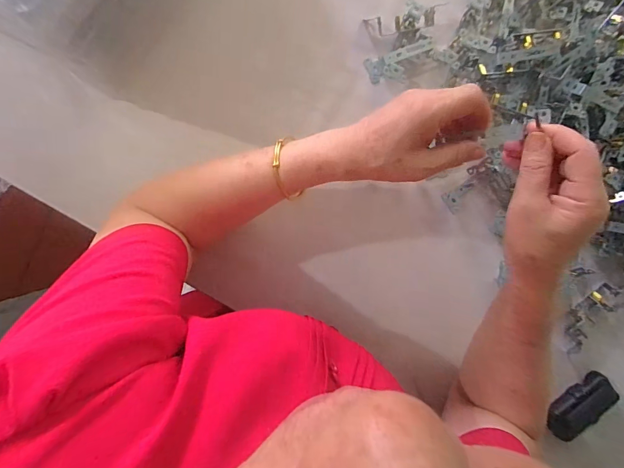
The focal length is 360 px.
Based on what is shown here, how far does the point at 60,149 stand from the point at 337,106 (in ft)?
1.10

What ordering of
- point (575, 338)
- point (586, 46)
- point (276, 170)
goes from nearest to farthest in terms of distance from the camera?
point (276, 170), point (586, 46), point (575, 338)

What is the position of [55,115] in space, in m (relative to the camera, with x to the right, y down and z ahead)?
(-0.297, -0.138, 0.431)

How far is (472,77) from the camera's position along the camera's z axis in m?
0.47

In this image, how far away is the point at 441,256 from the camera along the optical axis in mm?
494

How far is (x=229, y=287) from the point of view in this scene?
462 mm

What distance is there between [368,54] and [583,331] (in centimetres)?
48.9

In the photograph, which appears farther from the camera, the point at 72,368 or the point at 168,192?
the point at 168,192

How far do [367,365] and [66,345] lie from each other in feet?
0.84

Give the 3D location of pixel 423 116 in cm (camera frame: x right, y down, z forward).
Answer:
(9.3, -9.7, 29.0)

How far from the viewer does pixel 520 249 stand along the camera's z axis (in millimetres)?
304

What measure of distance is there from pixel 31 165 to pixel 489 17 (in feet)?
1.98

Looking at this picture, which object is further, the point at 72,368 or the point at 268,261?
the point at 268,261

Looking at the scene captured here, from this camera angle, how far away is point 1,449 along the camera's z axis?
6.35 inches

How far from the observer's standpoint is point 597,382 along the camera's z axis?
1.635 ft

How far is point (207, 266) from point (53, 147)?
22.2cm

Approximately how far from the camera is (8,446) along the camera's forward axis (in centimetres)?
16.3

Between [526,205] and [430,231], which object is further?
[430,231]

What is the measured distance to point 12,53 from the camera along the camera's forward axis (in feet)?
1.39

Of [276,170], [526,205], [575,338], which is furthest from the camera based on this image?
[575,338]

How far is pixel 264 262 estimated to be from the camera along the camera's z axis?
46.7cm

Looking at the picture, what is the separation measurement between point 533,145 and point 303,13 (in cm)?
31.7

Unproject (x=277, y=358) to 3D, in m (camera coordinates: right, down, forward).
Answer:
(-0.026, 0.099, 0.292)
